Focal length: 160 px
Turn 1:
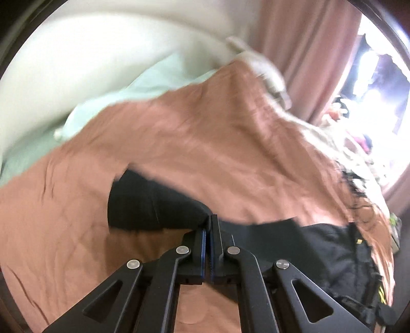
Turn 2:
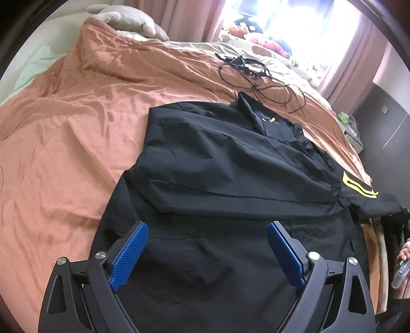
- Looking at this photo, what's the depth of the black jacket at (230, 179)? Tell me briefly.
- About 9.7 inches from the camera.
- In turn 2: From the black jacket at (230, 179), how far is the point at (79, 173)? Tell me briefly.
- roughly 9.6 inches
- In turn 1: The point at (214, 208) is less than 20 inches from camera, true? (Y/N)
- Y.
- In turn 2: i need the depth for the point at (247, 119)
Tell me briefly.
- About 14.4 inches from the camera.
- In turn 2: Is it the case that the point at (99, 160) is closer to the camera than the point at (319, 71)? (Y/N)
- Y.
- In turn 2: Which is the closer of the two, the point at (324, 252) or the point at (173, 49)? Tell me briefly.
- The point at (324, 252) is in front.
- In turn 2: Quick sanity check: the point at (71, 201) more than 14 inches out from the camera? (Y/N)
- N.
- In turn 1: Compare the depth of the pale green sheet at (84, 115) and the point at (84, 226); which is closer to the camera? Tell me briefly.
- I'd say the point at (84, 226).
